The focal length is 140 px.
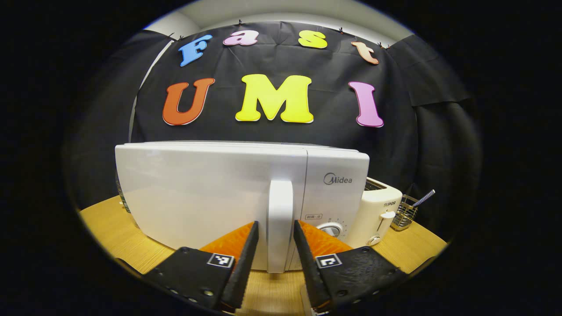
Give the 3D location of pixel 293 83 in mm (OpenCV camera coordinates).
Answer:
(68, -421, 575)

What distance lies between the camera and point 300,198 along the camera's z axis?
0.134 metres

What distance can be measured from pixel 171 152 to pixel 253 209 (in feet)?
0.386

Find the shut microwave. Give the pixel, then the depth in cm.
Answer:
[197, 193], 13.0 cm

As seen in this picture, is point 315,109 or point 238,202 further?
point 315,109

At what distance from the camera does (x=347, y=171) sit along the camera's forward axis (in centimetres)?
13.0

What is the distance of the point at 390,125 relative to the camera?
0.530 meters

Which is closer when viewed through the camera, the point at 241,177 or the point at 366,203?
the point at 241,177

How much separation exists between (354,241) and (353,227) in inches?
1.61

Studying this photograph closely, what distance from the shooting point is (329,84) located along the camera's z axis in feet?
1.845

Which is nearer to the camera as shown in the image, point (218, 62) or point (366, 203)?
point (366, 203)

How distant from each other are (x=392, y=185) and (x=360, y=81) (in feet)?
2.070

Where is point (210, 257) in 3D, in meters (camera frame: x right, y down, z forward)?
(-0.043, 0.071, 0.061)

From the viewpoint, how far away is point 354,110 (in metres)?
0.550

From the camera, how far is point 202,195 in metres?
0.131

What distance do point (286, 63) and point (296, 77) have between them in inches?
5.03

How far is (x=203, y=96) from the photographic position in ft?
1.801

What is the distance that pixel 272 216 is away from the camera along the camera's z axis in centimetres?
10.7
